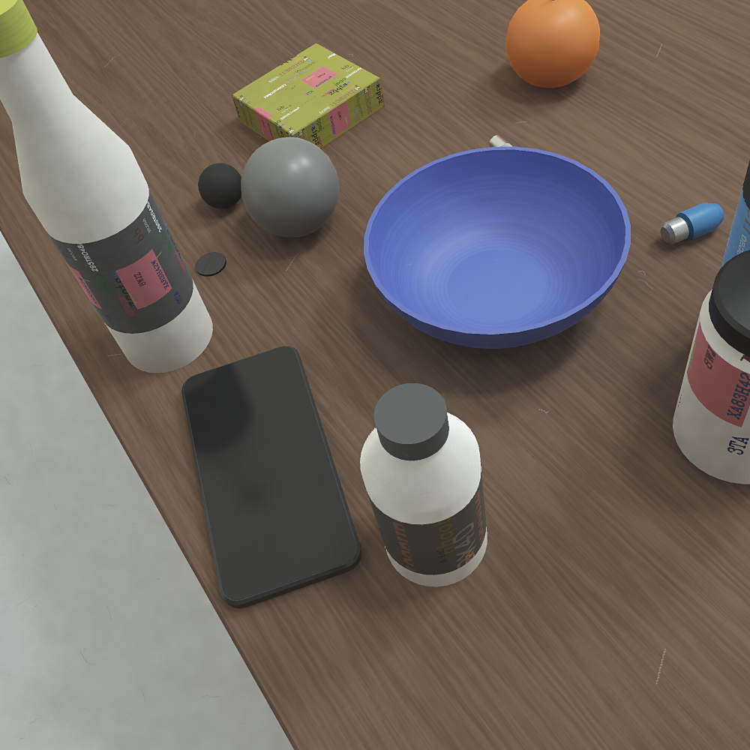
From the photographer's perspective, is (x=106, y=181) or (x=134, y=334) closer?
(x=106, y=181)

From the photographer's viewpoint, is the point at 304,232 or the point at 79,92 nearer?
the point at 304,232

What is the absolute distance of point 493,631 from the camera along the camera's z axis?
39.7 centimetres

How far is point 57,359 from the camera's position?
141.6 cm

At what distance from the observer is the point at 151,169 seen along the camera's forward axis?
0.654m

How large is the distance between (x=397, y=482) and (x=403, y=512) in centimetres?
1.5

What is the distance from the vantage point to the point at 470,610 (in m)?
0.404

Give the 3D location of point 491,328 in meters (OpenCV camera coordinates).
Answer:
(0.071, -0.028, 0.501)

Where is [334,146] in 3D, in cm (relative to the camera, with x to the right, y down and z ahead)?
(-3.2, -17.6, 63.7)

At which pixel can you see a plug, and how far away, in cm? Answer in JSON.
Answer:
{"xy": [692, 223], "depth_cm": 51.2}

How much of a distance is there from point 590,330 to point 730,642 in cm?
19.3

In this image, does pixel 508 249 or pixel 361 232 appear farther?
pixel 361 232

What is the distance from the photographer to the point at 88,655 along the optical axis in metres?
1.088

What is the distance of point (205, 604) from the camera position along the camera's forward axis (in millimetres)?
1106

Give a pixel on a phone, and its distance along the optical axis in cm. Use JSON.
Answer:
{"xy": [267, 478], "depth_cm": 45.7}

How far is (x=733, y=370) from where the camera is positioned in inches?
14.02

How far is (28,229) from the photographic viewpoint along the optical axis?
0.632m

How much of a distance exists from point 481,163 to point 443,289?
88 millimetres

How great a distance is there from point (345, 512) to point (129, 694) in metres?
0.757
